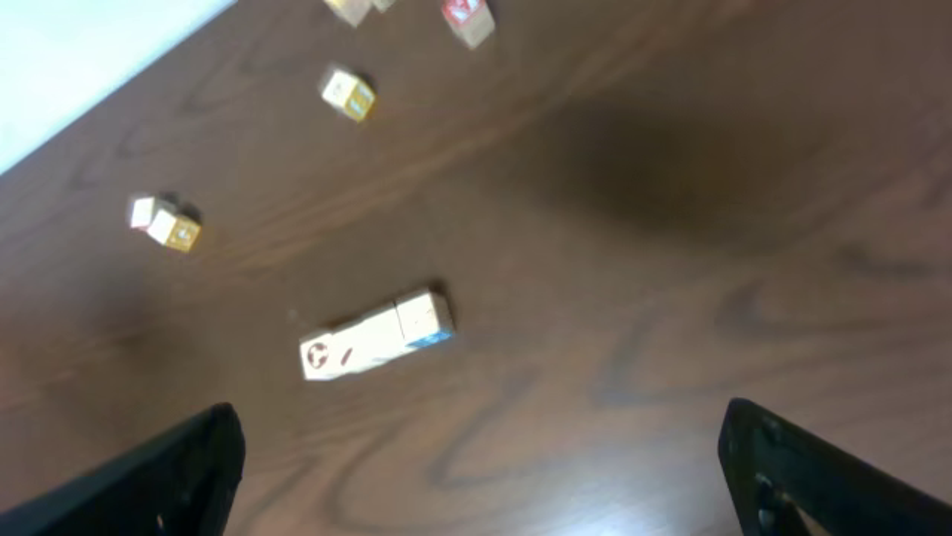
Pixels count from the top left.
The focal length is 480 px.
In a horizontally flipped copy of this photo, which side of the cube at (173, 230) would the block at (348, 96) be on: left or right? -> left
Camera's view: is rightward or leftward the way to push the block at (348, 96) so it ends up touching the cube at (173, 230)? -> leftward
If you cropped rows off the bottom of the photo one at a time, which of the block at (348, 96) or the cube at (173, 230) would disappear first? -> the cube
